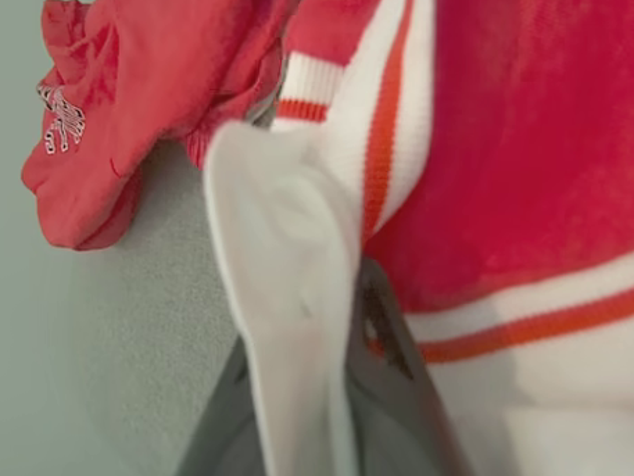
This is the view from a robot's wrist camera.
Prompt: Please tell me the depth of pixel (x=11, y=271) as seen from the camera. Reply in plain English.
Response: Estimated at 0.845 metres.

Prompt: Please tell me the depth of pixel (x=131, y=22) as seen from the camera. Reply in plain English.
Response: Estimated at 0.365 metres.

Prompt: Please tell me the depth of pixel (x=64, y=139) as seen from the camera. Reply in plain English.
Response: Estimated at 0.423 metres.

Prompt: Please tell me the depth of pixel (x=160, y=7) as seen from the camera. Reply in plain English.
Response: Estimated at 0.341 metres.

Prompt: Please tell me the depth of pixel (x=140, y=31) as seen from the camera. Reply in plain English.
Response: Estimated at 0.358 metres.

